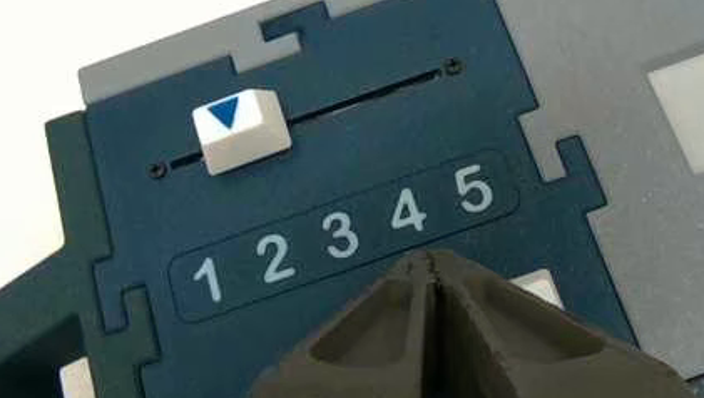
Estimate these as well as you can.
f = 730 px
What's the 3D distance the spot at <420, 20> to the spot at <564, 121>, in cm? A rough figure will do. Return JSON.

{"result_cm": 4}

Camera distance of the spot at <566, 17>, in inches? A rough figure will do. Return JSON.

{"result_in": 6}

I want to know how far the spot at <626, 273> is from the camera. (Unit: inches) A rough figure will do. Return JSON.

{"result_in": 6}

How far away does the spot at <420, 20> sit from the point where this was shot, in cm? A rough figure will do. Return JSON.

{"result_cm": 16}

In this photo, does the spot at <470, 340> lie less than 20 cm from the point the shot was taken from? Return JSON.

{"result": true}

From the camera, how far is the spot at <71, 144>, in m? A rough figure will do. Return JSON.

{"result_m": 0.17}

